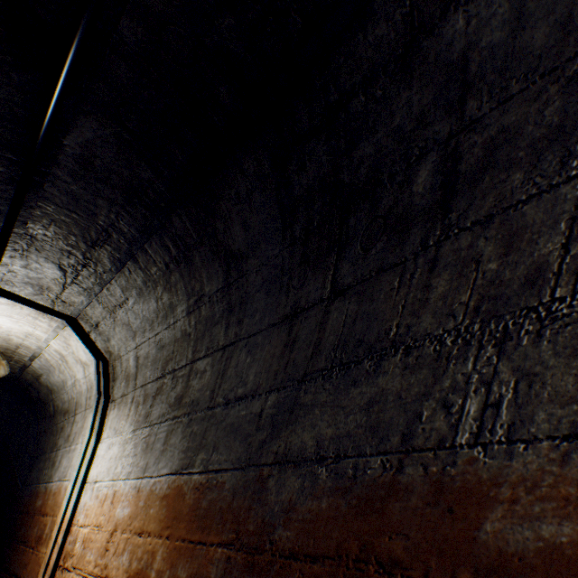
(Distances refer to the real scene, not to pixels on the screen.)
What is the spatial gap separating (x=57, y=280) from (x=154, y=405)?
101 cm

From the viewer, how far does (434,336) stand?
0.85 m

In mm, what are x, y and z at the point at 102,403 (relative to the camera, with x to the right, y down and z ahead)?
(-1490, 913, 2309)

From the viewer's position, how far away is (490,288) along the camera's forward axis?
78cm

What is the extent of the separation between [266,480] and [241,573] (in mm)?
353

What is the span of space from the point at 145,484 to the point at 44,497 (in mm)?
2248

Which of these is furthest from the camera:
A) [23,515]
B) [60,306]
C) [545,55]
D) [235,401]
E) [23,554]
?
[23,515]

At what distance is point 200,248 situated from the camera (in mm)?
1445

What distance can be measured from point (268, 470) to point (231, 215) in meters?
1.07

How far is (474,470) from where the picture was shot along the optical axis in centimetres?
72

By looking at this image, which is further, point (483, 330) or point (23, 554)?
point (23, 554)

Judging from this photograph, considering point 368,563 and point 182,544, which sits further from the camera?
point 182,544

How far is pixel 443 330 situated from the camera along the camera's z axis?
84 cm

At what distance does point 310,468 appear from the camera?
3.34ft

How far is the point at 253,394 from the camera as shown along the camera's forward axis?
1.30m

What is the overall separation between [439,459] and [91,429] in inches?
104

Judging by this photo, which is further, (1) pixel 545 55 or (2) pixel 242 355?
(2) pixel 242 355

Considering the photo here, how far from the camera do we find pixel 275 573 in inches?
39.8

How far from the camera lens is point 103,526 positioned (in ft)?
6.37

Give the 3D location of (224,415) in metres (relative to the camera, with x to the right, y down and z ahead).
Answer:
(-0.31, 0.61, 1.39)

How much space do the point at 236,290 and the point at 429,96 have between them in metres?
1.06

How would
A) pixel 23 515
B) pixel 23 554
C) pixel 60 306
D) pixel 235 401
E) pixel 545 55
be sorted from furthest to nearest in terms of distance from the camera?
pixel 23 515
pixel 23 554
pixel 60 306
pixel 235 401
pixel 545 55

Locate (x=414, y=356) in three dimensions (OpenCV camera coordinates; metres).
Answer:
(0.38, 0.20, 0.88)
